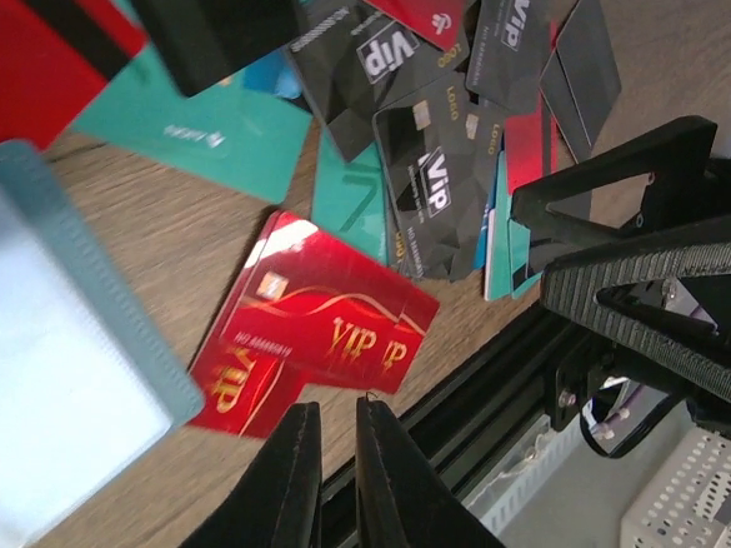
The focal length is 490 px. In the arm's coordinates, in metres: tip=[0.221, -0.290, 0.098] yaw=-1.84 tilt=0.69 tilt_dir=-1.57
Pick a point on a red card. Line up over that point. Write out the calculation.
Red card: pixel (29, 40)
Spot straight below the gripper: (168, 301)
Gap right in the image ≈ -0.030 m
Gap up in the image ≈ 0.079 m
Image right, in the arm's axes = (cos(yaw), sin(yaw)) = (cos(-1.84), sin(-1.84)) = (-0.266, -0.964)
Image up, in the arm's axes = (-sin(yaw), cos(yaw)) = (0.964, -0.266)
Move = gap right × image right + gap up × image up = -0.030 × (-0.266, -0.964) + 0.079 × (0.964, -0.266) = (0.084, 0.008) m
Target = tip + move = (0.221, -0.290) + (0.084, 0.008) = (0.305, -0.282) m
Distance to move = √(0.084² + 0.008²) = 0.084 m
Lined up already (within 0.02 m)? 0.084 ≥ 0.02, so no
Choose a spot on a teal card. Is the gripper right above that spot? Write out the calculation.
Teal card: pixel (349, 204)
Spot straight below the gripper: (168, 301)
Gap right in the image ≈ 0.079 m
Gap up in the image ≈ 0.024 m
Image right, in the arm's axes = (cos(yaw), sin(yaw)) = (cos(-1.84), sin(-1.84)) = (-0.266, -0.964)
Image up, in the arm's axes = (-sin(yaw), cos(yaw)) = (0.964, -0.266)
Move = gap right × image right + gap up × image up = 0.079 × (-0.266, -0.964) + 0.024 × (0.964, -0.266) = (0.002, -0.083) m
Target = tip + move = (0.221, -0.290) + (0.002, -0.083) = (0.223, -0.373) m
Distance to move = √(0.002² + (-0.083)²) = 0.083 m
Lined up (within 0.02 m)? 0.083 ≥ 0.02, so no
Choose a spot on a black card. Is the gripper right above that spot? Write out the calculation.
Black card: pixel (360, 60)
Spot straight below the gripper: (168, 301)
Gap right in the image ≈ 0.080 m
Gap up in the image ≈ 0.080 m
Image right, in the arm's axes = (cos(yaw), sin(yaw)) = (cos(-1.84), sin(-1.84)) = (-0.266, -0.964)
Image up, in the arm's axes = (-sin(yaw), cos(yaw)) = (0.964, -0.266)
Move = gap right × image right + gap up × image up = 0.080 × (-0.266, -0.964) + 0.080 × (0.964, -0.266) = (0.056, -0.098) m
Target = tip + move = (0.221, -0.290) + (0.056, -0.098) = (0.277, -0.388) m
Distance to move = √(0.056² + (-0.098)²) = 0.113 m
Lined up (within 0.02 m)? 0.113 ≥ 0.02, so no
